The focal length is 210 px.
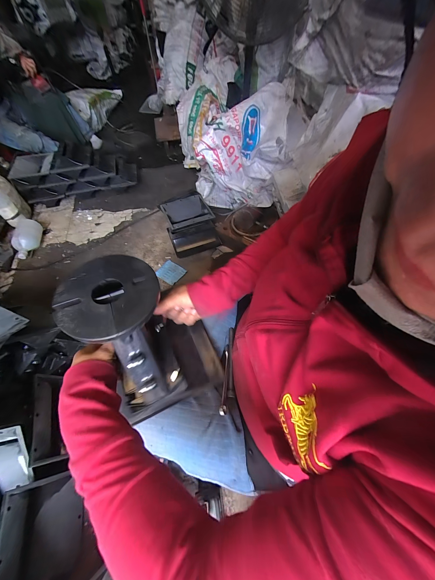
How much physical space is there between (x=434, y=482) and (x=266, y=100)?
4.050ft

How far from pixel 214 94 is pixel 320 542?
2.186 m

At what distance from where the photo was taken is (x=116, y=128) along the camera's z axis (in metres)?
2.188

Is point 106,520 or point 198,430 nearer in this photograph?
point 106,520

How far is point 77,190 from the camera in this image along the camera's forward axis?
1460 millimetres

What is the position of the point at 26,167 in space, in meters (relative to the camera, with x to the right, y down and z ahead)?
(-1.264, -0.814, 1.402)

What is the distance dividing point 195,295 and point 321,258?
0.794 feet

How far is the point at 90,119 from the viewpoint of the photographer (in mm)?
2117

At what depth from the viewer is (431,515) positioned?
95 millimetres

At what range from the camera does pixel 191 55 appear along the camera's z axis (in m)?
1.862

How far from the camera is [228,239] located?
111.2cm

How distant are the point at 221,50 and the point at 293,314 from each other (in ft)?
8.360

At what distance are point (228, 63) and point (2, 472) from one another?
2.411 meters

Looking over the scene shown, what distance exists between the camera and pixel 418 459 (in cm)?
10.6

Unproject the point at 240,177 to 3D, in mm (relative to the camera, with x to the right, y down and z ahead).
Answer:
(118, -564, 1065)

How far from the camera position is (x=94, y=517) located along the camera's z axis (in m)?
0.203

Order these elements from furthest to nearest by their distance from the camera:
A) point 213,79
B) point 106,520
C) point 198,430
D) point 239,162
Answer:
1. point 213,79
2. point 239,162
3. point 198,430
4. point 106,520

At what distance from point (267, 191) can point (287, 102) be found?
1.144ft

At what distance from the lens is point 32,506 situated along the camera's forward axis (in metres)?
0.594

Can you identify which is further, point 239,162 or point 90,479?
point 239,162

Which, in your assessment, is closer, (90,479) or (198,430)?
(90,479)

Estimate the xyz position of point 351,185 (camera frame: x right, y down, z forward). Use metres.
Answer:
(0.113, -0.088, 0.179)

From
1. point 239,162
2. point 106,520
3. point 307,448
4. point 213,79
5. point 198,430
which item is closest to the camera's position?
point 307,448
